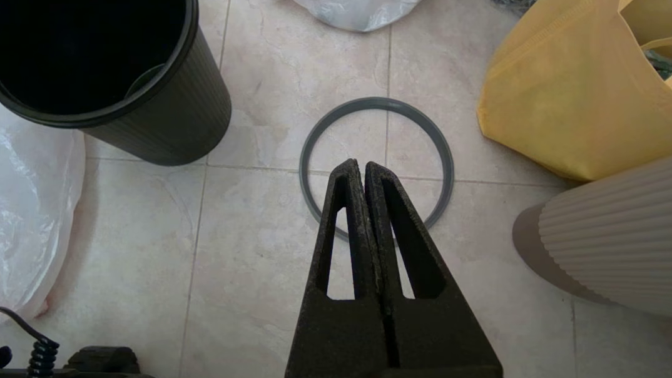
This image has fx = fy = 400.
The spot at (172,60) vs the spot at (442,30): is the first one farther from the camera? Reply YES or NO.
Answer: NO
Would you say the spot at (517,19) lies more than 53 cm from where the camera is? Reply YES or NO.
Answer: YES
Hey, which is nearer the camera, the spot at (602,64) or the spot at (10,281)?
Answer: spot at (602,64)
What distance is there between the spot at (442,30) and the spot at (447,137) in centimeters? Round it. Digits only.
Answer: 20
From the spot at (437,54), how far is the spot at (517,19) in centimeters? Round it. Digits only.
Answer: 17
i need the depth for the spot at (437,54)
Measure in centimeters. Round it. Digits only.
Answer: 72
